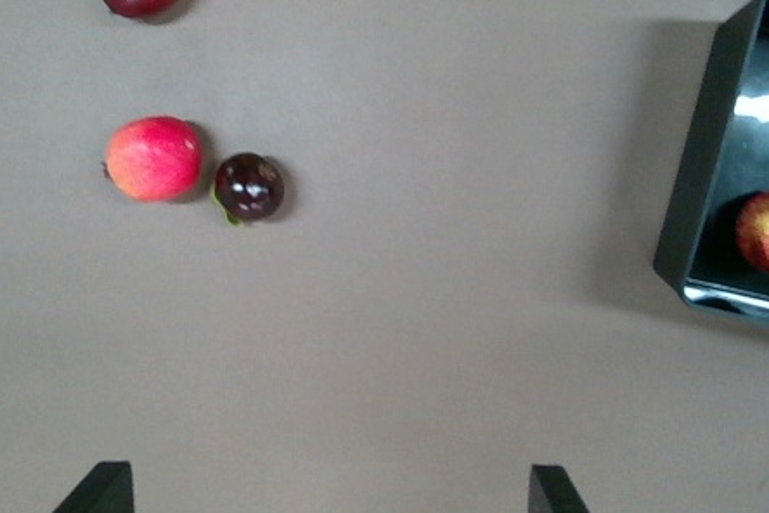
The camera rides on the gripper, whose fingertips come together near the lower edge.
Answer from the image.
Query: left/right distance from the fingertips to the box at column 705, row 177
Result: 25.8 cm to the right
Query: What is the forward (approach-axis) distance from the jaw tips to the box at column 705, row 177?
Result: 34.2 cm
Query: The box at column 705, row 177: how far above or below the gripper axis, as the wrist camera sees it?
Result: 8.3 cm up
